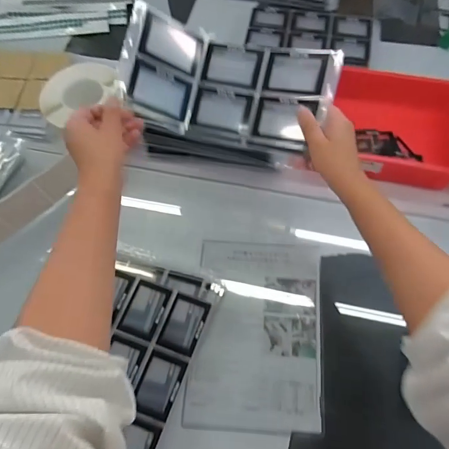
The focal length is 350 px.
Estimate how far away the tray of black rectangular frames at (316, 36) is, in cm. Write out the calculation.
Edges: (249, 23), (371, 43)
True size: about 27.7 cm
Apparent size = sqrt((371 - 249)^2 + (43 - 23)^2) = 124 px
Distance = focal length * true size / apparent size = 350 * 27.7 / 124 = 78.2 cm
